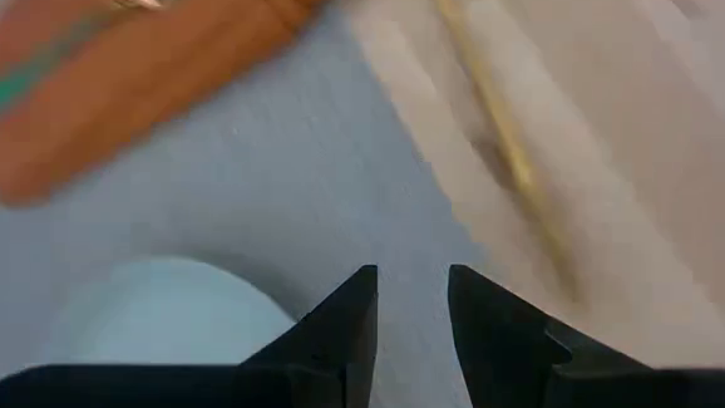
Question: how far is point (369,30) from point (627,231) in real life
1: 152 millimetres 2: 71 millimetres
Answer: 1

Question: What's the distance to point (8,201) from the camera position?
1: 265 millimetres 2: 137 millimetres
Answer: 1

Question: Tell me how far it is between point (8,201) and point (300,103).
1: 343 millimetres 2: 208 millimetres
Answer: 2

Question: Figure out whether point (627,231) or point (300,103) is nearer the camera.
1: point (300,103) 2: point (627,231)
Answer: 2

